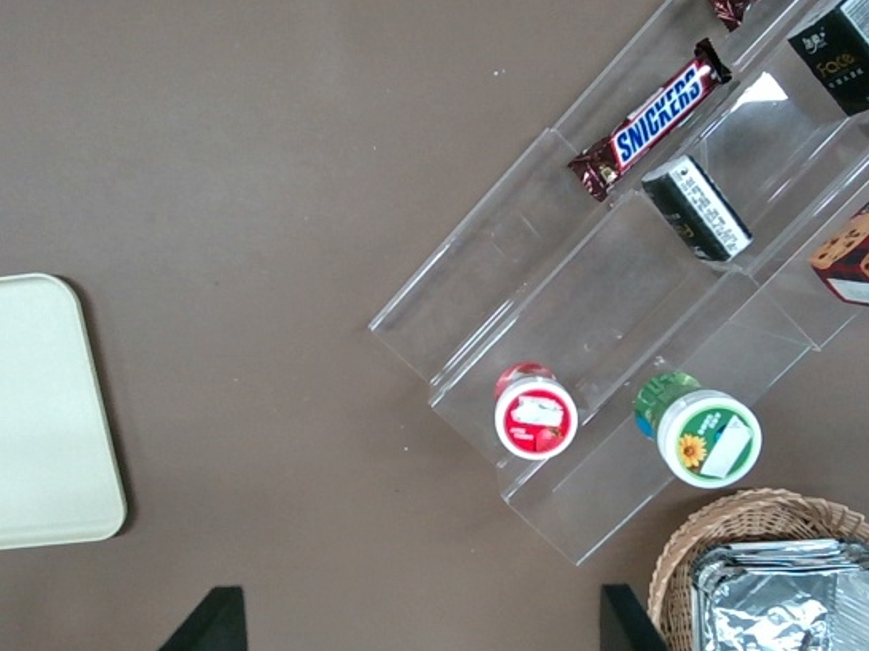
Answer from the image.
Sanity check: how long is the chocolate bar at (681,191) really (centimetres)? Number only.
7.7

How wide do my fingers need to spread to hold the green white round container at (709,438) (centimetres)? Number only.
5.3

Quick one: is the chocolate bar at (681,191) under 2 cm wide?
No.

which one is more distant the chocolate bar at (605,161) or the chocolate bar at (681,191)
chocolate bar at (605,161)

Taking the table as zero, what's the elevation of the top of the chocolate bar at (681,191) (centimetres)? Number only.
14.5

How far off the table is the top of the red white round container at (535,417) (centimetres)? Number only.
17.2

